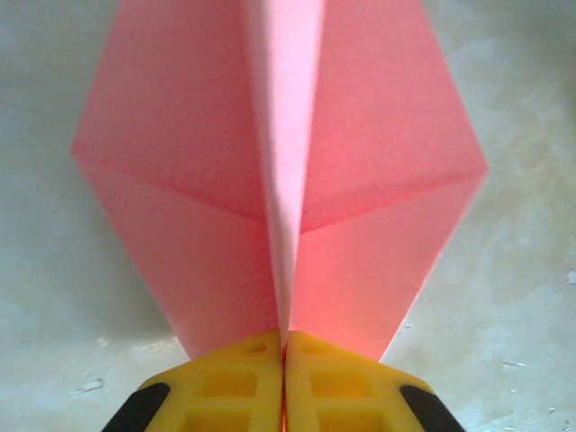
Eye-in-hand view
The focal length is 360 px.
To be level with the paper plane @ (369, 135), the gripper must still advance 4.3 centimetres.
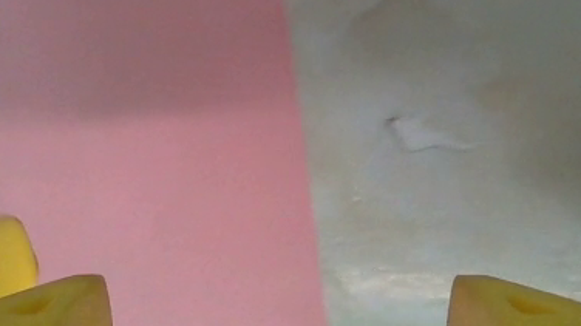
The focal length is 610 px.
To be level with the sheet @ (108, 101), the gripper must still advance 8.4 centimetres.
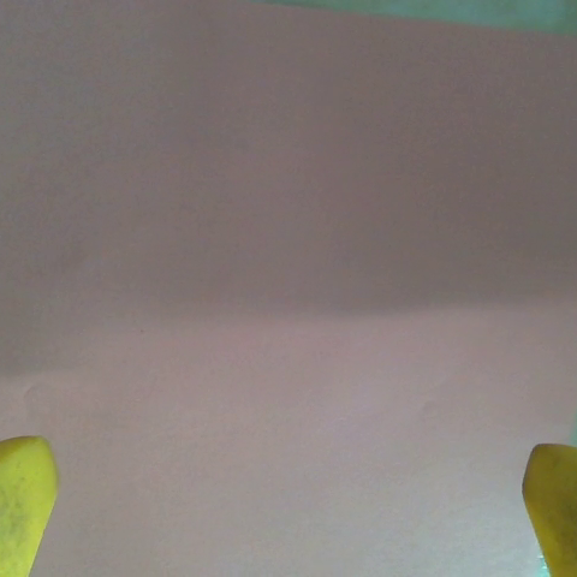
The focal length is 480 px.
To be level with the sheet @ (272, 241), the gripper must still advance 3.9 centimetres.
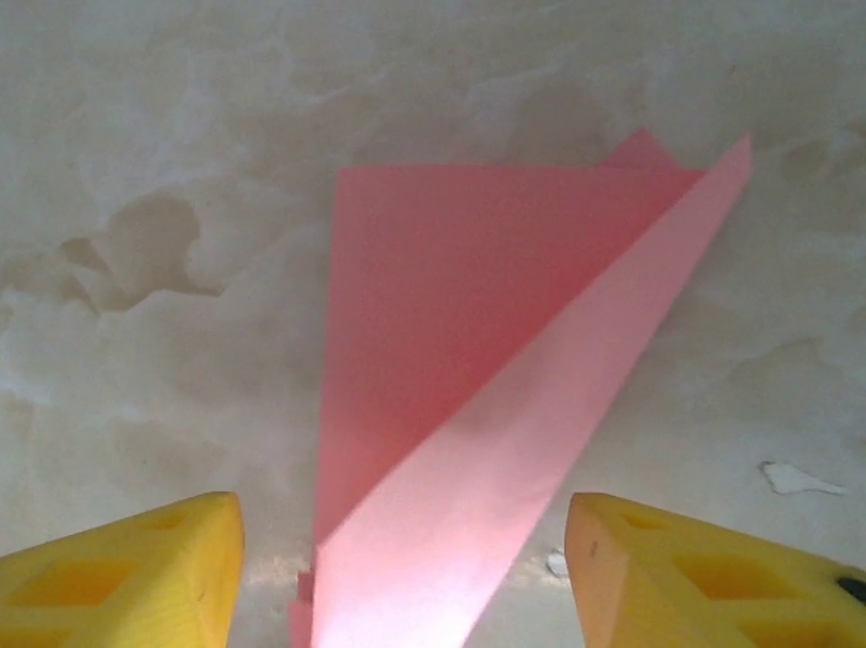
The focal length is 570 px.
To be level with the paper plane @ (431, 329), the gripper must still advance 4.6 centimetres.
